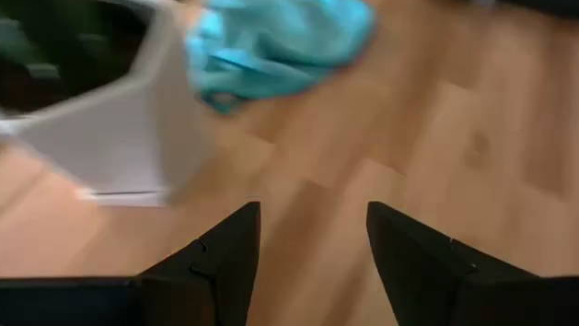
In the real scene, pixel <348, 234> and pixel <175, 110> are separated by 17.3 cm, point to point.
Measured from the camera, pixel <175, 110> is 21.6 cm away.
Pixel <552, 21> is more remote from the camera than pixel <86, 222> by 14.5 cm.
Between pixel <148, 144> and pixel <250, 90>, the nearer to the camera turns out to be pixel <148, 144>.
In this image, the depth of pixel <52, 205> is roughly 27.8 cm.
Pixel <348, 234> is at a depth of 25.9 cm.
Measured point to point, pixel <52, 205> and pixel <86, 222> are 4.1 cm apart.
